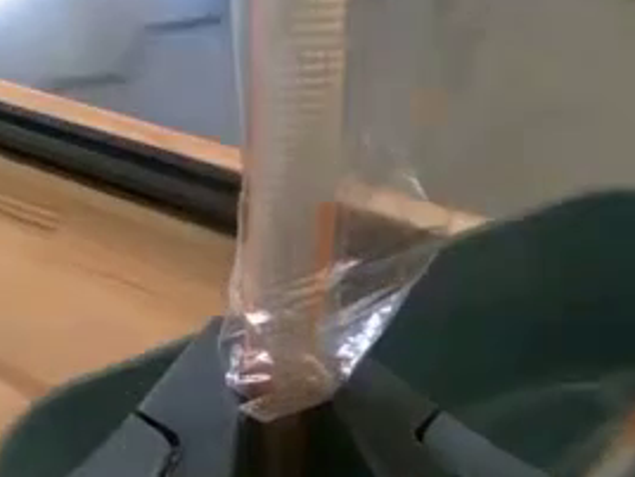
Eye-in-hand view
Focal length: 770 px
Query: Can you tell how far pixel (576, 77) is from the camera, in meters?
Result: About 1.514 m
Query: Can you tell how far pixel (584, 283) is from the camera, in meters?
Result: About 0.233 m
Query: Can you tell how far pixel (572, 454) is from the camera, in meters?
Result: About 0.241 m
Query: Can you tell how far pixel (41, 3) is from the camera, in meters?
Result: About 1.896 m
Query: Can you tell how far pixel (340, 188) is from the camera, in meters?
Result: About 0.074 m
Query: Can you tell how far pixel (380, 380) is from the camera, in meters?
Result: About 0.085 m
